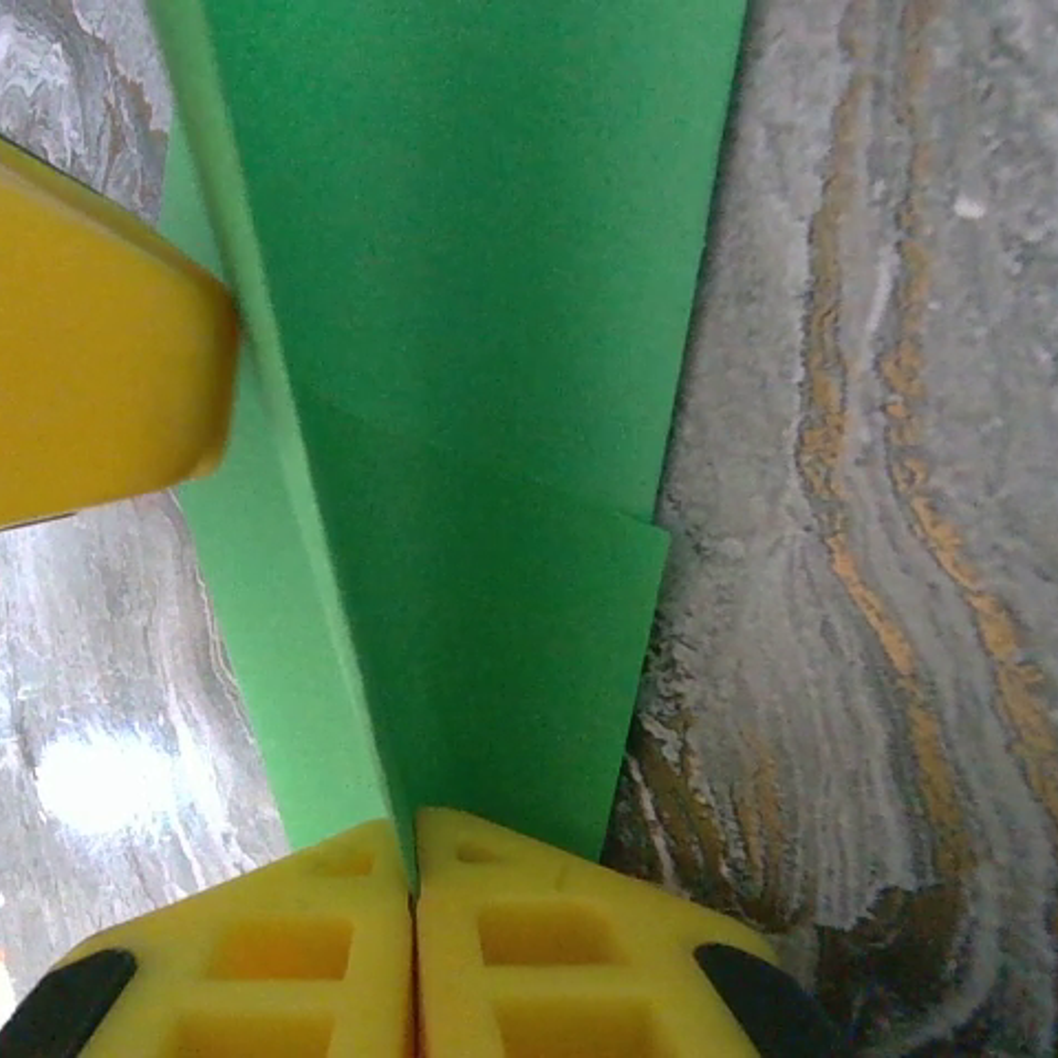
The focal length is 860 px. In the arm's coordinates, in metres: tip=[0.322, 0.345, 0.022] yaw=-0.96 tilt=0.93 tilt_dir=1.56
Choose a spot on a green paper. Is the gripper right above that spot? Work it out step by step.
Green paper: pixel (459, 192)
Spot straight below the gripper: (466, 841)
Gap right in the picture ≈ 0.013 m
Gap up in the picture ≈ 0.068 m
Picture right, in the arm's axes = (cos(yaw), sin(yaw)) = (cos(-0.96), sin(-0.96)) = (0.574, -0.819)
Picture up, in the arm's axes = (-sin(yaw), cos(yaw)) = (0.819, 0.574)
Move = gap right × picture right + gap up × picture up = 0.013 × (0.574, -0.819) + 0.068 × (0.819, 0.574) = (0.063, 0.028) m
New position = tip + move = (0.322, 0.345) + (0.063, 0.028) = (0.385, 0.373) m
Length of the move = √(0.063² + 0.028²) = 0.069 m
Lined up (within 0.02 m)? 0.069 ≥ 0.02, so no
